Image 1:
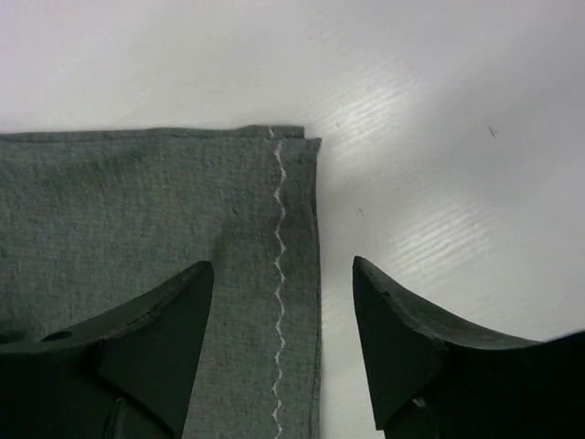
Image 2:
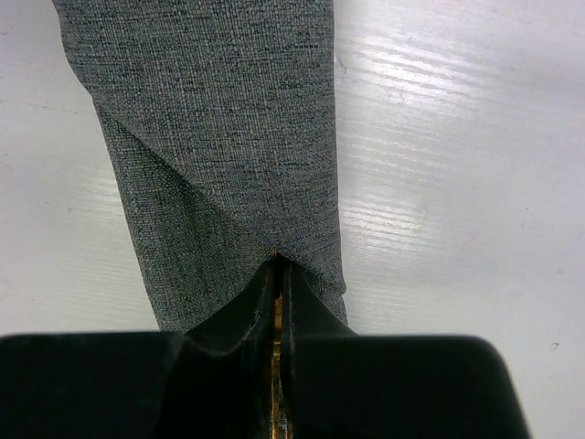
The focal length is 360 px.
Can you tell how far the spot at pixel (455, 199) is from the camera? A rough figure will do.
16 cm

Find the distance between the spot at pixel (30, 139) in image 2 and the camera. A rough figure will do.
15 cm

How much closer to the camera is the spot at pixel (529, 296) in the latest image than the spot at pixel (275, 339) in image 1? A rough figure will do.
7 cm

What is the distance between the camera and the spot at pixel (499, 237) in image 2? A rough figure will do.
16 cm

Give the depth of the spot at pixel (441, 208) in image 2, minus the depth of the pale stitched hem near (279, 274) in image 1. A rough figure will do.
-8 cm

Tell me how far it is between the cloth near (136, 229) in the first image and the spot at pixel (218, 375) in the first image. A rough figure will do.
11 cm

